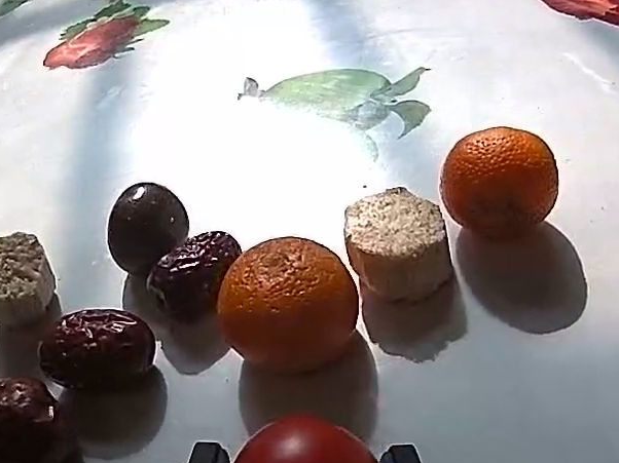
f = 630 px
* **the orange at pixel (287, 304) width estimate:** 3.2 cm.
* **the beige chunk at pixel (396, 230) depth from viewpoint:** 15.6 cm.
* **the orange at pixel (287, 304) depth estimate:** 13.8 cm.
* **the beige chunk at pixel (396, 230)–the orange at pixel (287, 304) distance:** 3.7 cm.
